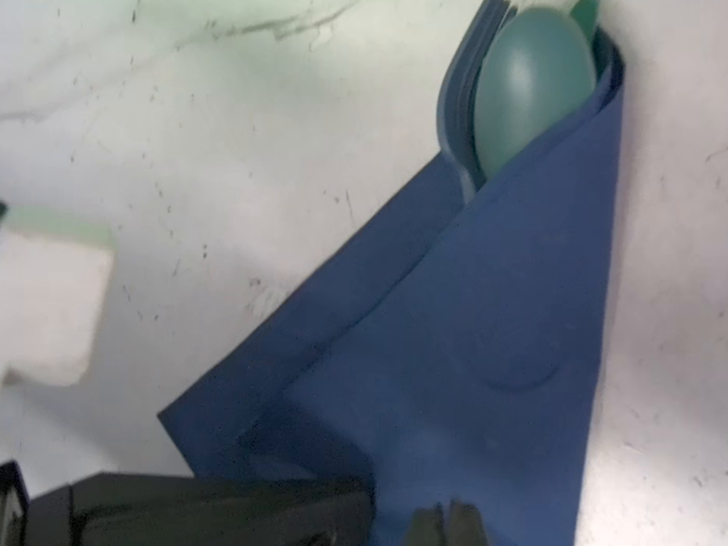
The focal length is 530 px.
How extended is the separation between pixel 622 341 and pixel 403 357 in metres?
0.07

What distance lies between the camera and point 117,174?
24.2 cm

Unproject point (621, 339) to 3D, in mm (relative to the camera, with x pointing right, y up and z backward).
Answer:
(76, -18, -147)

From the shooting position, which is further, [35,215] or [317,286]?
[317,286]

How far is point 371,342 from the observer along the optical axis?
0.591 feet

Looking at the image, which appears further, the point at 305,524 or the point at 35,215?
the point at 305,524

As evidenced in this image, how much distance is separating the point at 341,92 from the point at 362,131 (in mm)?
17

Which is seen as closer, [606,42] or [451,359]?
[606,42]

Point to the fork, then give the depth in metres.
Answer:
(464, 79), 0.154 metres

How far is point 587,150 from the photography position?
137 millimetres

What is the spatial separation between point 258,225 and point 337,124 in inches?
1.86

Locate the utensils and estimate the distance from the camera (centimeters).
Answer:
[520,63], 13.5 centimeters

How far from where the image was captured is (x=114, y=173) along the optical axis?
243 mm

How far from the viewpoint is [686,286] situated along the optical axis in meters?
0.14

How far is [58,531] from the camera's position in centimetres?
14.3

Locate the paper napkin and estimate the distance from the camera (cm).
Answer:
(471, 346), 16.3 cm

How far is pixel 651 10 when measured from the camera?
0.14m

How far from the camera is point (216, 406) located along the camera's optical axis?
0.21 metres

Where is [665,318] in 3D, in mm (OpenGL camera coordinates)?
(87, -12, -141)

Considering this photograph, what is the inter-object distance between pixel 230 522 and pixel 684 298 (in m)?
0.14
